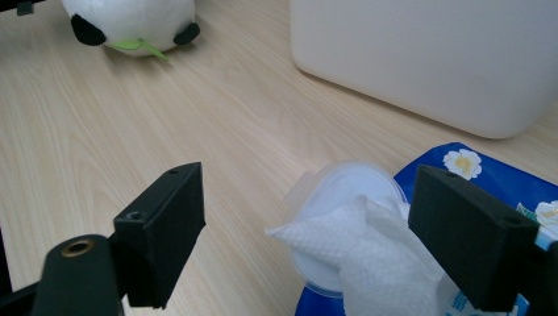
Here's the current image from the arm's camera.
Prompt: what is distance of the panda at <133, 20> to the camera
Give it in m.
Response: About 0.300 meters

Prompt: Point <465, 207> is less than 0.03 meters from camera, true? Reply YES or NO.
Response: NO

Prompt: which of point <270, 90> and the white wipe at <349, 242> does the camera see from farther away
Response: Point <270, 90>

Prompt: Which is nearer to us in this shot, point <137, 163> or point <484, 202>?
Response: Point <484, 202>

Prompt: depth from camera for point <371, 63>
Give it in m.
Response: About 0.265 meters

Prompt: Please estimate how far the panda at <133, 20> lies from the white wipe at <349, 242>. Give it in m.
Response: About 0.308 meters

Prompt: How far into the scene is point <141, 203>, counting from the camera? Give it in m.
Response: About 0.069 meters

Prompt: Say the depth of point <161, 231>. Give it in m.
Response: About 0.067 meters

